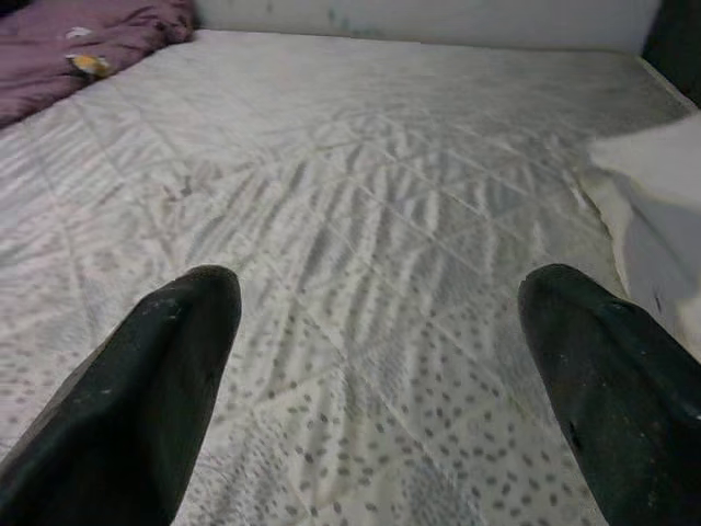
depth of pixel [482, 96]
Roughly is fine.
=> 35 in
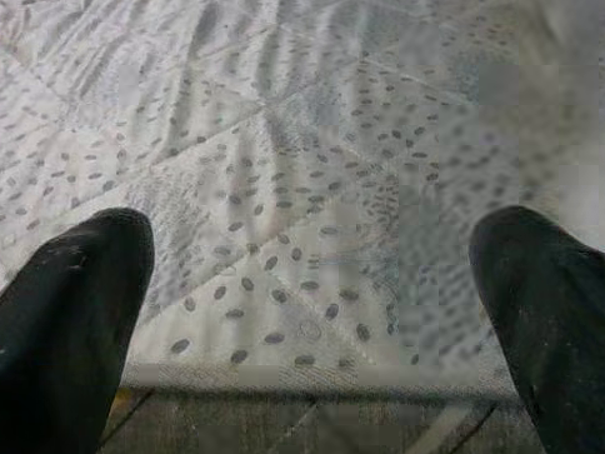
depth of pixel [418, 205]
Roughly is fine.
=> 11 in
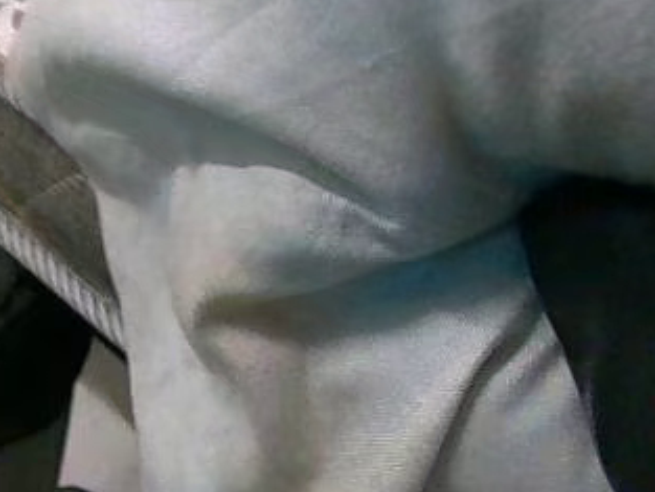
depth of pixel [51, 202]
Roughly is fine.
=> 10 in
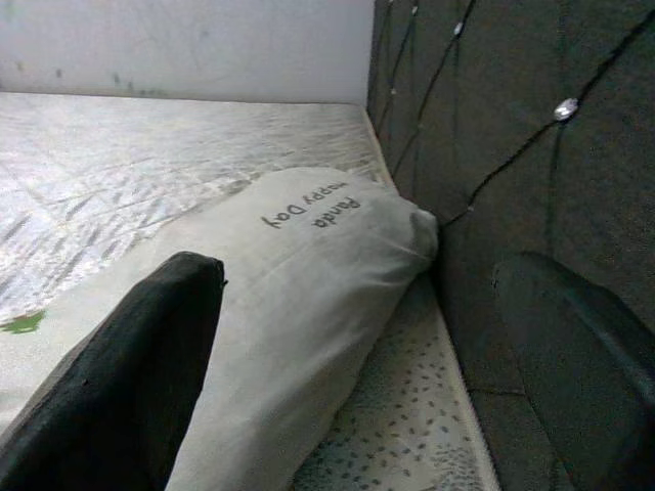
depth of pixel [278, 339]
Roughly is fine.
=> 14 in
